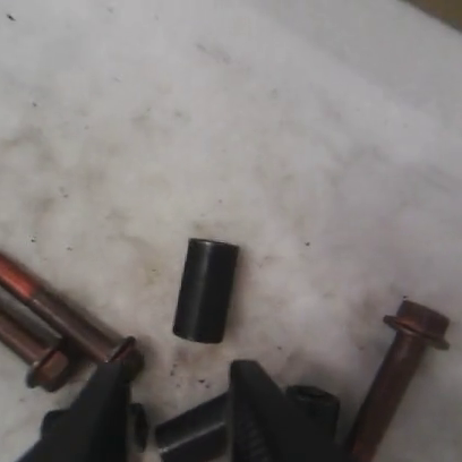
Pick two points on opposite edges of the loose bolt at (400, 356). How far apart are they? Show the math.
Real size ~ 4.8 cm
Opposite edges: (349, 433), (431, 310)
Apparent size = sqrt((431 - 349)**2 + (433 - 310)**2) = 148 px
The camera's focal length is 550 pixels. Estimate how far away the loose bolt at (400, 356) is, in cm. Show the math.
Distance = focal length * real size / apparent size = 550 * 4.8 / 148 = 17.8 cm
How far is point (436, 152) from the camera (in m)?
0.187
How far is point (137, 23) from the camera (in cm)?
21.0
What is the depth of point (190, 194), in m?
0.202
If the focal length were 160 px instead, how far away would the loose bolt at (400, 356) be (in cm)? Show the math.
Distance = focal length * real size / apparent size = 160 * 4.8 / 148 = 5.2 cm
